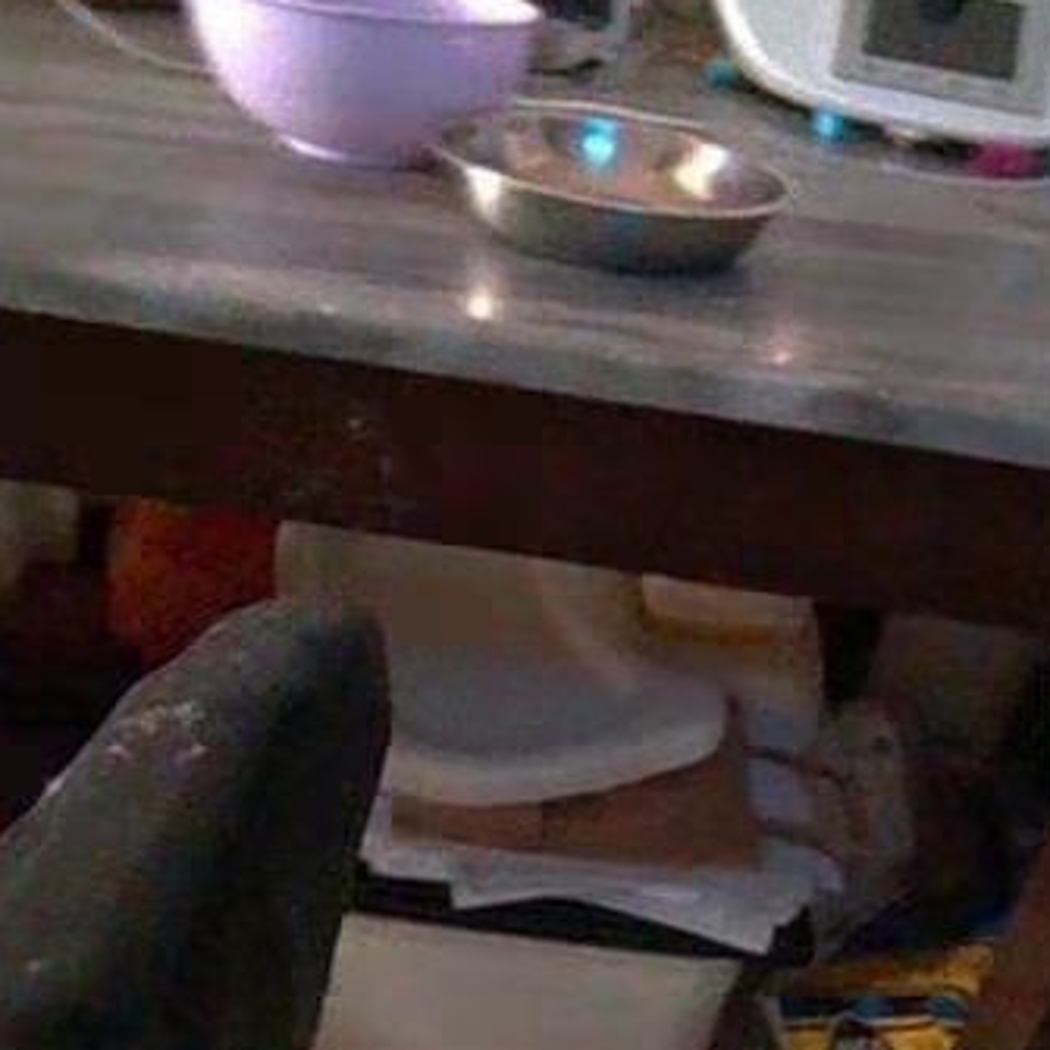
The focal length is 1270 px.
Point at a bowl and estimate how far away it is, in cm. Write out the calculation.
Location: (352, 61)
Endpoints: (196, 40), (512, 87)
Size in the image = √((512 − 196)² + (87 − 40)²) = 319 px
Physical size ≈ 12.4 cm
Distance = focal length × physical size / size in the image = 1270 × 12.4 / 319 = 49.4 cm
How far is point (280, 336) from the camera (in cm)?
39.3
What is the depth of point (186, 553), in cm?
90.3
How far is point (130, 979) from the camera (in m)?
0.06
